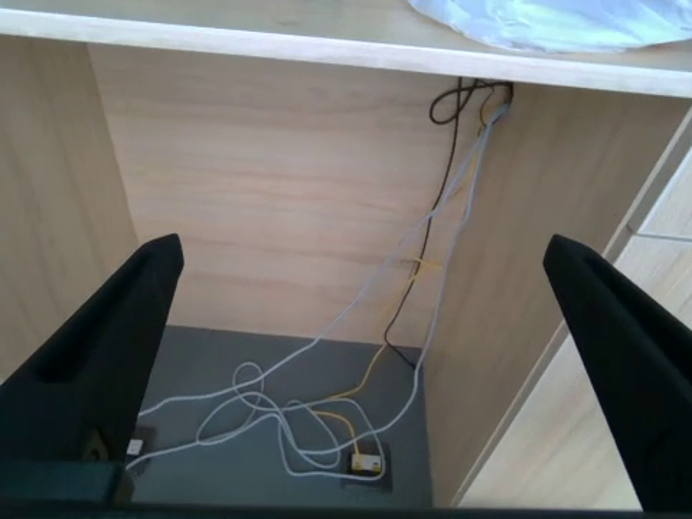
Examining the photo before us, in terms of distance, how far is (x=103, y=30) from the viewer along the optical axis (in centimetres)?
34.6

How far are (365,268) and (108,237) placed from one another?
573mm

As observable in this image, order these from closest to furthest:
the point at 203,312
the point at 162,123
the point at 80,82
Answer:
the point at 80,82 < the point at 162,123 < the point at 203,312

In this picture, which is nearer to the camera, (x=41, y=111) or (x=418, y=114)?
(x=41, y=111)

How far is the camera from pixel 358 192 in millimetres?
1016

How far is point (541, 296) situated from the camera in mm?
638

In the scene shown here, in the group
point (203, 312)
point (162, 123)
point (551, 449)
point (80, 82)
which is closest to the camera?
point (551, 449)

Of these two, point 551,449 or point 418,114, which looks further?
point 418,114

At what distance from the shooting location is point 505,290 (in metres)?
0.77

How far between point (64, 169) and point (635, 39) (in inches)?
32.76

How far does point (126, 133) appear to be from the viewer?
0.95 metres

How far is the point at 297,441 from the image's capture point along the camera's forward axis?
1.12 meters

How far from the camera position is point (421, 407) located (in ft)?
3.93

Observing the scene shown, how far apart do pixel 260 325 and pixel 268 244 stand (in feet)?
0.97

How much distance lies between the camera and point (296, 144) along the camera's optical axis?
3.114 feet

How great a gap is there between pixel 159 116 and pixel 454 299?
706 mm

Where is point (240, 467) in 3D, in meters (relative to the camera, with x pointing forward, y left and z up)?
(1.072, 0.240, -0.473)

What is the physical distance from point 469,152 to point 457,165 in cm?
3.4

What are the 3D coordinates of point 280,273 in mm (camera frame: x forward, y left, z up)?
(1178, 161, -34)

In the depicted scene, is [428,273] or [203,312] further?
[203,312]

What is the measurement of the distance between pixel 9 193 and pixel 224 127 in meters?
0.39

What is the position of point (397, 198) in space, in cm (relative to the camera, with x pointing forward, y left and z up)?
(101.8, -10.9, 12.9)

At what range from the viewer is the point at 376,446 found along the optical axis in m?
1.12
